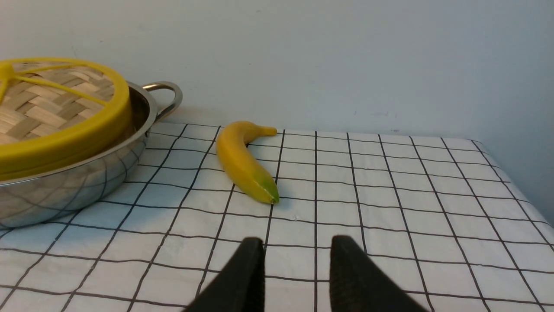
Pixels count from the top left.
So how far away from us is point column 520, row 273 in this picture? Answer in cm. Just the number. 36.4
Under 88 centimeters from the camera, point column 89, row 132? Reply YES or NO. YES
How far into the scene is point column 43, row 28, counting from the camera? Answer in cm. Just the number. 52.5
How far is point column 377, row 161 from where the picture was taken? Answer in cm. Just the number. 52.2
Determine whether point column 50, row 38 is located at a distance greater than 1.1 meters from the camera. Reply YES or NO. NO
